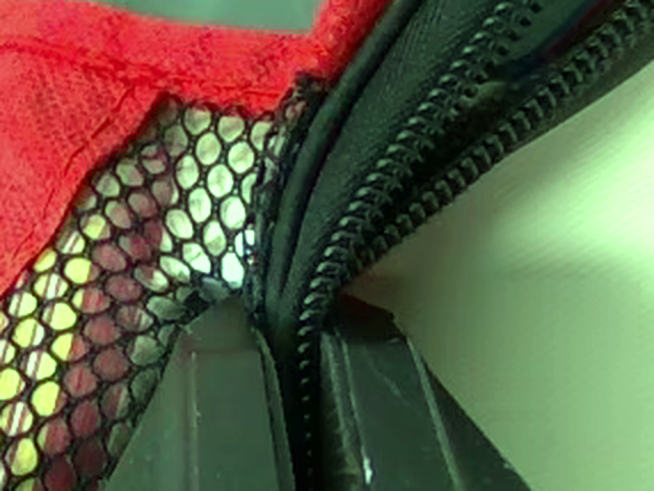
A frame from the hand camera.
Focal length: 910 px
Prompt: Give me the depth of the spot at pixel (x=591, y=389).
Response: 4 inches

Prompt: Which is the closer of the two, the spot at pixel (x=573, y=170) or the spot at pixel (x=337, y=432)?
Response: The spot at pixel (x=337, y=432)

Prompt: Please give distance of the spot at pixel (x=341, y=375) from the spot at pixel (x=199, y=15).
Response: 2 inches

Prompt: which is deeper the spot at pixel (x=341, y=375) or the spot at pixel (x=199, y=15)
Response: The spot at pixel (x=199, y=15)

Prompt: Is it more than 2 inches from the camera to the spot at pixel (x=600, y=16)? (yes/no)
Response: Yes

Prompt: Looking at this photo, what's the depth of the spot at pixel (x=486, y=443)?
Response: 3 inches

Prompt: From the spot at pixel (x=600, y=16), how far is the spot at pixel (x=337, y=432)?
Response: 2 inches

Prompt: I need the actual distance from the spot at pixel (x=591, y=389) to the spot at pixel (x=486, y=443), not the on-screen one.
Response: 1 inch

